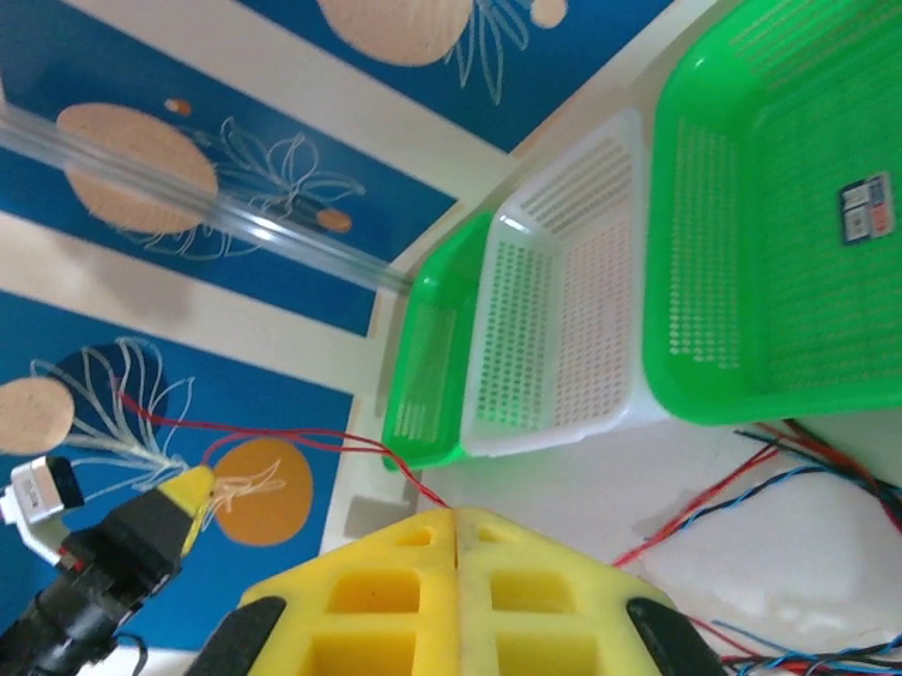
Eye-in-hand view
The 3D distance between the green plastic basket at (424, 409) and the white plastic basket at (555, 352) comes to 0.281m.
